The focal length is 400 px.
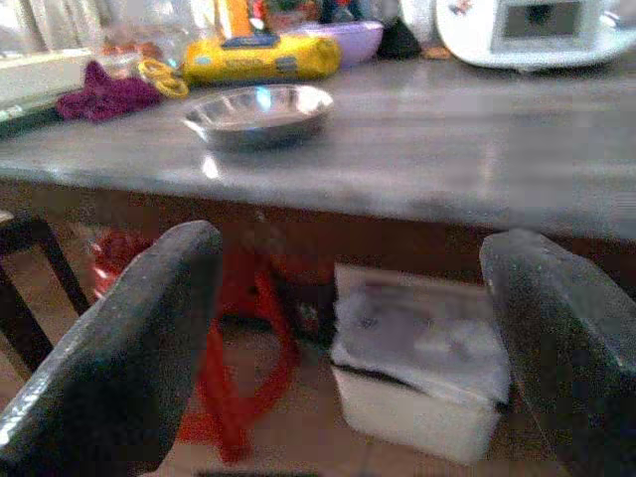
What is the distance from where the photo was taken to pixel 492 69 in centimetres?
60.2

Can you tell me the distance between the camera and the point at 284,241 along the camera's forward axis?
331 mm

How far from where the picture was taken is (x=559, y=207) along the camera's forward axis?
0.24m

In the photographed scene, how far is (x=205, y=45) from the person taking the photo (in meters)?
0.65

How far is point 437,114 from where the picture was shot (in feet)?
1.39

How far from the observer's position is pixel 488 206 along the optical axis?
25.2 cm

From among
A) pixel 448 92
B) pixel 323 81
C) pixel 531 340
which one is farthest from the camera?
pixel 323 81

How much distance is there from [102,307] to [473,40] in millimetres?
607

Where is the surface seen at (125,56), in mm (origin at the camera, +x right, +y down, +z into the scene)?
(-395, -367, 826)

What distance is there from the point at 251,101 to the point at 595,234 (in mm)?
347

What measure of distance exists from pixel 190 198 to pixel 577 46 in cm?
49.8

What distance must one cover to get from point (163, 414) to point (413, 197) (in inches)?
8.92

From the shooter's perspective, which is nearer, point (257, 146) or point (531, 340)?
point (531, 340)

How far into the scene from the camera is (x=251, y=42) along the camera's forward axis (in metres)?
0.64

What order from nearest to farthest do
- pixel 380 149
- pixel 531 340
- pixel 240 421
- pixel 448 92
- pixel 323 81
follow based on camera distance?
pixel 531 340 → pixel 380 149 → pixel 448 92 → pixel 323 81 → pixel 240 421

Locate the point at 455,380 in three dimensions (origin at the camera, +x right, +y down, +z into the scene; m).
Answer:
(0.225, 0.238, 0.655)

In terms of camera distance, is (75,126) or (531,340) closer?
(531,340)

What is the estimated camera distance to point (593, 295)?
68mm

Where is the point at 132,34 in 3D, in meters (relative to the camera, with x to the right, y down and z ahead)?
(-0.459, -0.497, 0.996)

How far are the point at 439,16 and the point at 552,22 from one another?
0.14m

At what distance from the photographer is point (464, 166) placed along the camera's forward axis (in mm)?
301

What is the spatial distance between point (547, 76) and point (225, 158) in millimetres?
450
